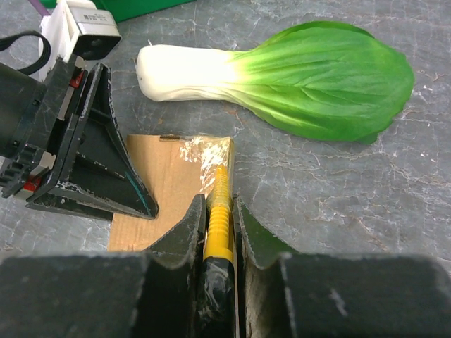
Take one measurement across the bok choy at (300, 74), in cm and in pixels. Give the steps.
Physical size ~ 19.0 cm
Edge pixels: (189, 47), (407, 100)
Apparent size = sqrt((407 - 189)**2 + (100 - 47)**2) = 224 px
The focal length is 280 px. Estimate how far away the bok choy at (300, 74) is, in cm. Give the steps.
Depth = focal length * physical size / apparent size = 280 * 19.0 / 224 = 23.8 cm
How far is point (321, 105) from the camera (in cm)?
22.6
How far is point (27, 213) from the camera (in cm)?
28.0
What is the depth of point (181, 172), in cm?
22.4
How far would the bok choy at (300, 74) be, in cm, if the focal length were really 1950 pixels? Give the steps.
Depth = focal length * physical size / apparent size = 1950 * 19.0 / 224 = 165.4 cm
